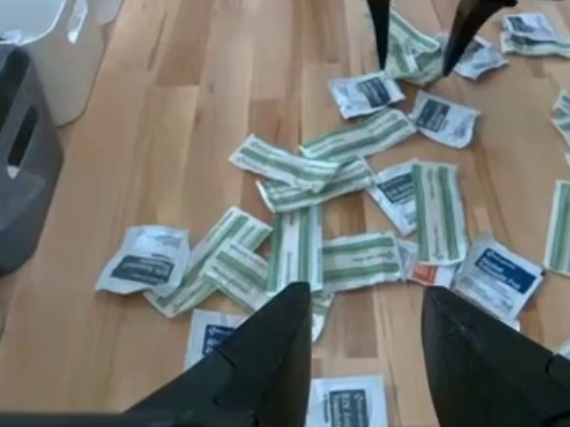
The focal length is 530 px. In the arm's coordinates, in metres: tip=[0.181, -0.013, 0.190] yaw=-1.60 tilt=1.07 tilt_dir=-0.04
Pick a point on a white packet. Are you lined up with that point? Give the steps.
White packet: pixel (349, 419)
Going straight down, the gripper lands: below the picture
Gap right in the picture ≈ 0.004 m
Gap up in the picture ≈ 0.051 m
Picture right, in the arm's axes = (cos(yaw), sin(yaw)) = (cos(-1.60), sin(-1.60)) = (-0.029, -1.000)
Picture up, in the arm's axes = (-sin(yaw), cos(yaw)) = (1.000, -0.029)
Move = gap right · picture right + gap up · picture up = 0.004 · (-0.029, -1.000) + 0.051 · (1.000, -0.029) = (0.051, -0.005) m
New position = tip + move = (0.181, -0.013) + (0.051, -0.005) = (0.232, -0.018) m
Length of the move = √(0.051² + (-0.005)²) = 0.051 m
Lined up (within 0.02 m)? 0.051 ≥ 0.02, so no
